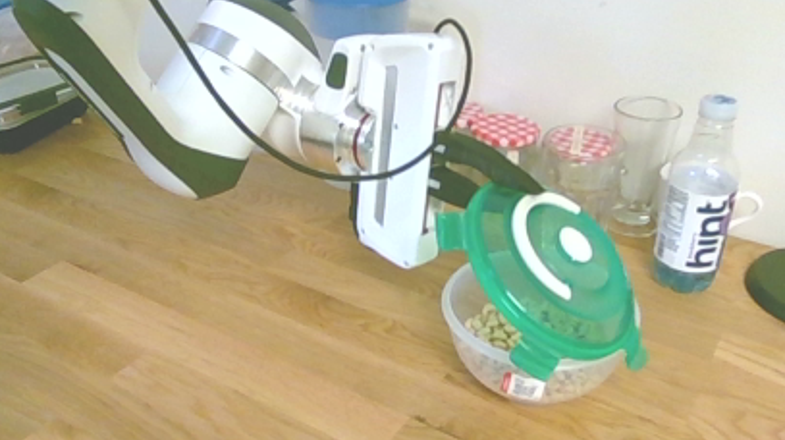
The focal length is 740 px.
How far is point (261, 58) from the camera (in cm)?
61.1
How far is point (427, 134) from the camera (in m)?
0.603
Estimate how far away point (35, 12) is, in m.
0.445
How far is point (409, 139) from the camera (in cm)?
61.3
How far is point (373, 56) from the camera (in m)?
0.611
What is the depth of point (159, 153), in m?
0.569
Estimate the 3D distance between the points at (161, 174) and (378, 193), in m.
0.182
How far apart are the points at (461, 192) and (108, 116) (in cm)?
27.1
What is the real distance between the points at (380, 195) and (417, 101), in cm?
9.8
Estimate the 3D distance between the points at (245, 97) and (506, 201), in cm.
22.9
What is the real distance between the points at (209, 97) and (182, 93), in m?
0.022
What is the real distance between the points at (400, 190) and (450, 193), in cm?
4.9
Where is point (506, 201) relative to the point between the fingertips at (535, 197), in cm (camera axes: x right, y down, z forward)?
-2.1, 0.3, 0.5
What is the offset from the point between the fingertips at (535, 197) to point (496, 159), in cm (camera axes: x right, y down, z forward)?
-2.8, -3.1, 1.7
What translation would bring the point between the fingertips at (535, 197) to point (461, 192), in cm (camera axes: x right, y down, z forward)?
-5.4, -0.6, 3.1
